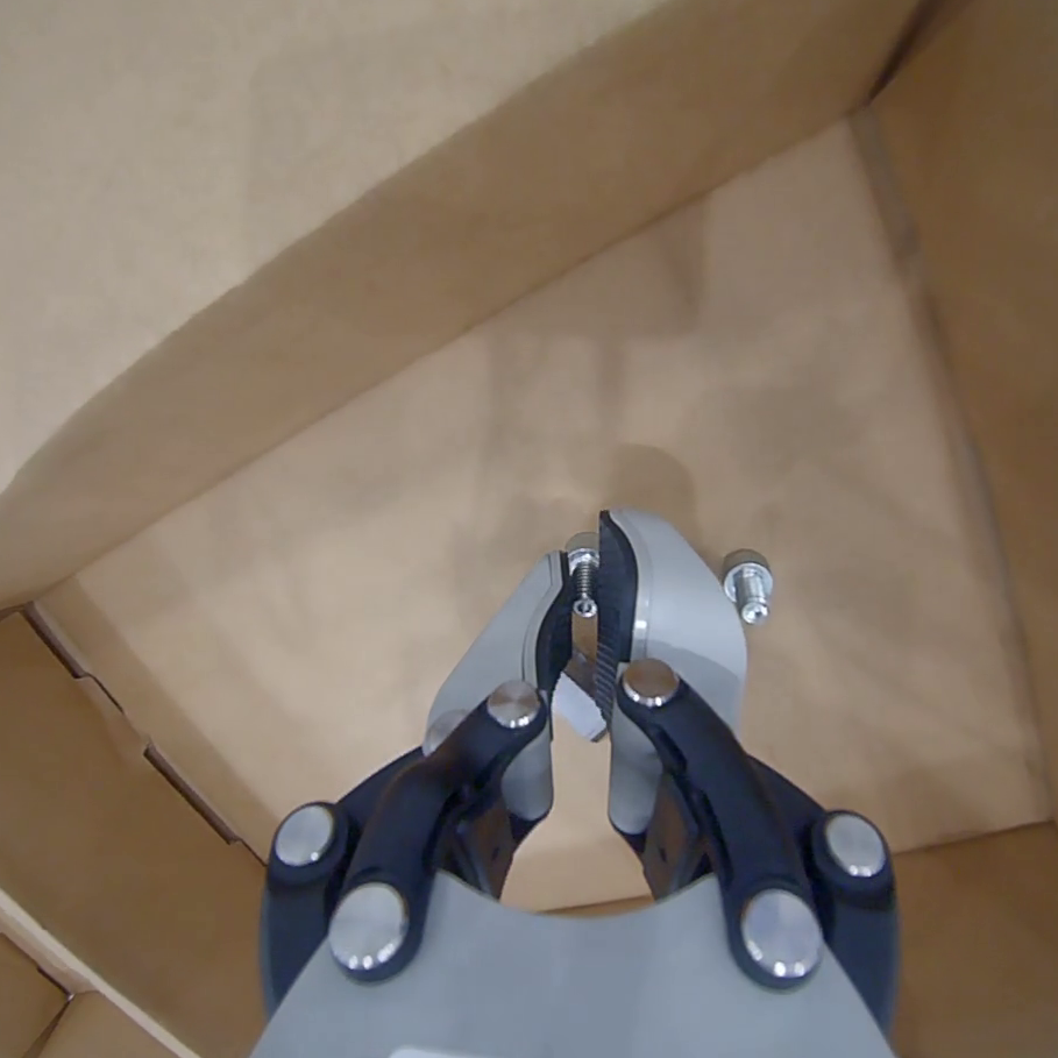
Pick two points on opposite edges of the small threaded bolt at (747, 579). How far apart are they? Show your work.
Physical size ≈ 1.9 cm
Endpoints: (747, 549), (747, 623)
Size in the image = 623 − 549 = 74 px
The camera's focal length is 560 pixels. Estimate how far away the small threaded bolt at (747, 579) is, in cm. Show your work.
Distance from the camera = focal length × physical size / size in the image = 560 × 1.9 / 74 = 14.4 cm
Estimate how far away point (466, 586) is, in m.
0.164
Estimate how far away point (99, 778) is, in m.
0.200
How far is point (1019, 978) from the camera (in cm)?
13.5
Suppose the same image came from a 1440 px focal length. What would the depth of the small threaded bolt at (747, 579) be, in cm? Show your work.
Distance from the camera = focal length × physical size / size in the image = 1440 × 1.9 / 74 = 37.0 cm
